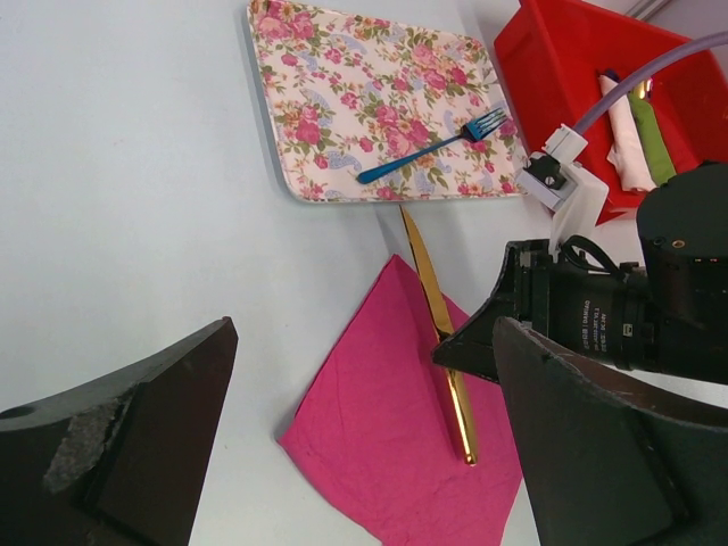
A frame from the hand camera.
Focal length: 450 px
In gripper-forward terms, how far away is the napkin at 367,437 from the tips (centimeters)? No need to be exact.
4 cm.
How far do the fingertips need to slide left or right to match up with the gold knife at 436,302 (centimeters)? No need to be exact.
Right by 6 cm.
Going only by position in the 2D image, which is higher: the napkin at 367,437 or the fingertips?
The fingertips.
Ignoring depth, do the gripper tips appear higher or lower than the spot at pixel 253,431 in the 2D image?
Higher.
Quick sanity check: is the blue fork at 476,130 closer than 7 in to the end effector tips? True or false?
False.
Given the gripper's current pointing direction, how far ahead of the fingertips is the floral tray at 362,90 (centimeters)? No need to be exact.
34 cm.
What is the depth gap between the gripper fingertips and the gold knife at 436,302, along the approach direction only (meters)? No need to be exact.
0.15 m.
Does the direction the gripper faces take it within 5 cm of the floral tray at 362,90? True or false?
False.
